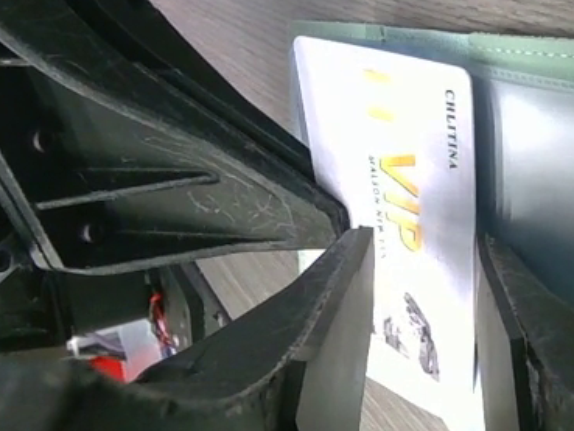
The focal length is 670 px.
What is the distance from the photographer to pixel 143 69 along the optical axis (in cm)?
17.6

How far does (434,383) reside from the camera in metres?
0.169

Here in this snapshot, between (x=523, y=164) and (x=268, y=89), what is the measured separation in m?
0.155

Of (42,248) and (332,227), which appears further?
(42,248)

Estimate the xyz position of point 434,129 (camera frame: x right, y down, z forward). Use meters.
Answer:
(0.031, -0.018, 0.138)

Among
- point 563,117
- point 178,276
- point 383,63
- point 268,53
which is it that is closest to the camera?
point 563,117

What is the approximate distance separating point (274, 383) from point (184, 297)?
0.373 m

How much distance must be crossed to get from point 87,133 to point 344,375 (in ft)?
0.356

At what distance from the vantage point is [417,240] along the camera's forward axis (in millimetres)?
155

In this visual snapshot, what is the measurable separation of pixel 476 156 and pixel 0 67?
0.116m

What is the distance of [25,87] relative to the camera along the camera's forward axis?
7.20 inches

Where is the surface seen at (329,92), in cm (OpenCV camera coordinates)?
(1.1, -3.0, 16.5)

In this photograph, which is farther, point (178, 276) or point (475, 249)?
point (178, 276)

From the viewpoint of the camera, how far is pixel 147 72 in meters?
0.175

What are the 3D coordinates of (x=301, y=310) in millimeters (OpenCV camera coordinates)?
(2, 14, 100)

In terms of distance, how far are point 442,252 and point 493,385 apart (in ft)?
0.166

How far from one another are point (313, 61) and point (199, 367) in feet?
0.345

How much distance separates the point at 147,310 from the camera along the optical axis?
0.511 m

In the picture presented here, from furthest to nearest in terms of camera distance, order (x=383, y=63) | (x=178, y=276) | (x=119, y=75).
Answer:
(x=178, y=276), (x=119, y=75), (x=383, y=63)

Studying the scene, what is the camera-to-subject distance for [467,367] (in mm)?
156

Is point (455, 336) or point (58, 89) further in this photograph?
point (58, 89)

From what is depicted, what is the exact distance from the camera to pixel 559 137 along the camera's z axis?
4.54 inches

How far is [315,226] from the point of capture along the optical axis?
176 millimetres
